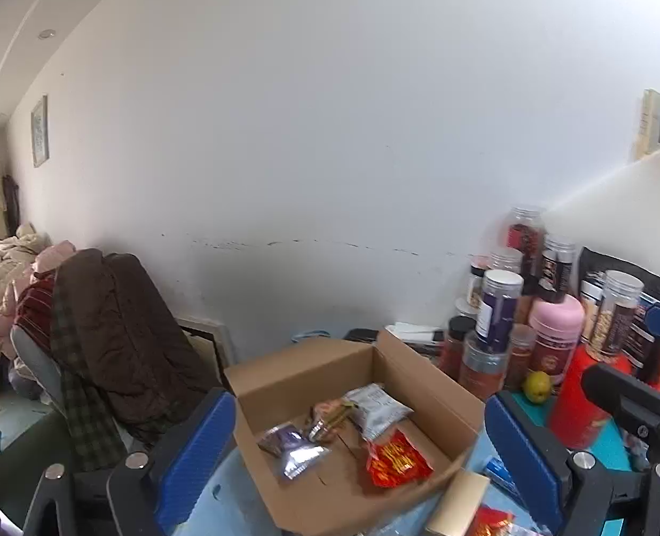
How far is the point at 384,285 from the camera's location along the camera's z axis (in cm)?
71.6

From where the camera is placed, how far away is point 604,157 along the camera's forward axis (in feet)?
1.41

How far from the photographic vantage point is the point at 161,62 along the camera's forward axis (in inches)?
29.40

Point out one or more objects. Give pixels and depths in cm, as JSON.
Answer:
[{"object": "brown-wrapped snack", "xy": [329, 416], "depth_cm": 41.1}, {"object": "red packet", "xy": [396, 464], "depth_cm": 35.8}, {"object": "gold box", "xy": [457, 509], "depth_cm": 27.6}, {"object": "purple packet", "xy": [292, 445], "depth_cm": 37.8}, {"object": "silver-white packet", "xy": [377, 408], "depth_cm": 43.8}, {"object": "green fruit", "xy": [537, 386], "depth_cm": 44.6}]

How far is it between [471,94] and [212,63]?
24.62 inches

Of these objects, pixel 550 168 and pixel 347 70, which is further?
pixel 347 70

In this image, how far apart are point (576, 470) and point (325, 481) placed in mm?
400

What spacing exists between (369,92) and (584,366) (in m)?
0.61

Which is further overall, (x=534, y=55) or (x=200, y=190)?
(x=200, y=190)

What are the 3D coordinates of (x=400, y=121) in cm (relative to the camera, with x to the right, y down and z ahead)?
(13.0, -28.7, 58.4)

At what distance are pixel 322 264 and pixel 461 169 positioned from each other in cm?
37.3

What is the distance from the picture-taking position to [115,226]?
1070mm

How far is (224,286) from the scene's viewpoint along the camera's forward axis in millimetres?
922

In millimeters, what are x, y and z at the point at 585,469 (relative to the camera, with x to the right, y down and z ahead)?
(63, 49, 51)

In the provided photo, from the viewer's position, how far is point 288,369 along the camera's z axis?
0.48 metres

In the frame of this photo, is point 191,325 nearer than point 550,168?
No

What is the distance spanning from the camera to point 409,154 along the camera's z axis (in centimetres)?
59.9

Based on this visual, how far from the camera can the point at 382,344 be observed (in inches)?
19.75
